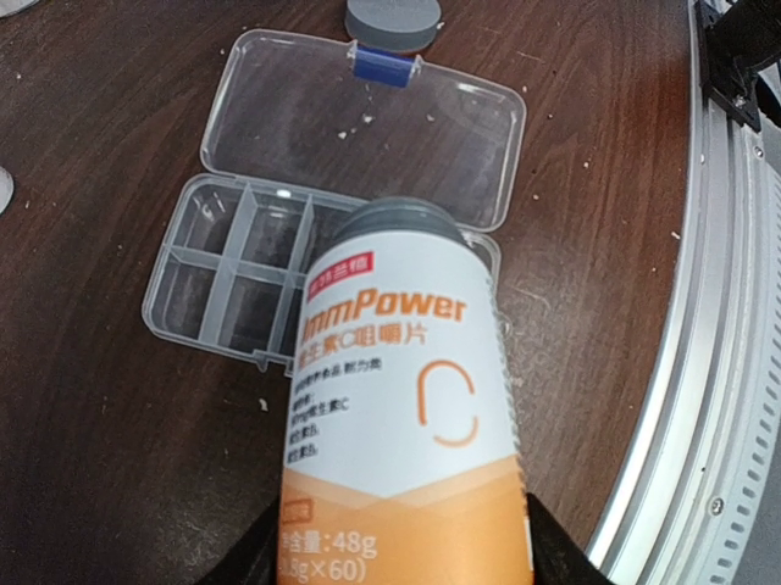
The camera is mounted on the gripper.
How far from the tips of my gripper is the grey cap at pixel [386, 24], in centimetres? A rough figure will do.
21 centimetres
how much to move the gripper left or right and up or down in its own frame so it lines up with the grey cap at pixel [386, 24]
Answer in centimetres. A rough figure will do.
1 centimetre to the left, then 14 centimetres up
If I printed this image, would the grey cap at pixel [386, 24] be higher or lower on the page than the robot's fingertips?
higher
